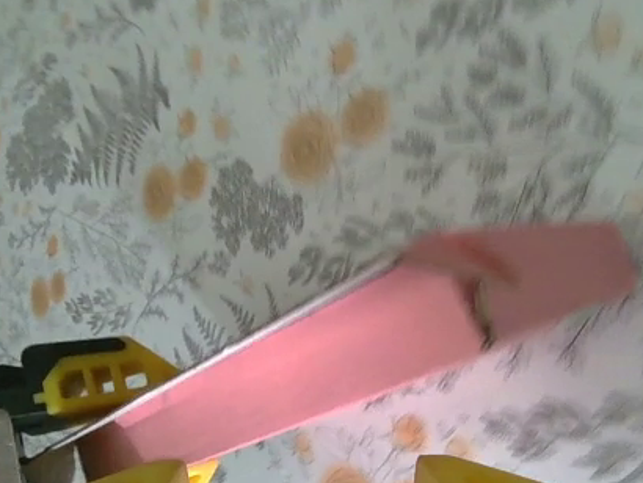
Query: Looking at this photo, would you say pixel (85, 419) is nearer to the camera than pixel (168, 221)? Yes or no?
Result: yes
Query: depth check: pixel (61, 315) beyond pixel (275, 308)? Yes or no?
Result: yes
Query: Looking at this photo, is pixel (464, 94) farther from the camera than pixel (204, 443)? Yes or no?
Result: yes
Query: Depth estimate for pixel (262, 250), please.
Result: approx. 37.1 cm
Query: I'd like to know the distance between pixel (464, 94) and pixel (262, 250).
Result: approx. 15.1 cm
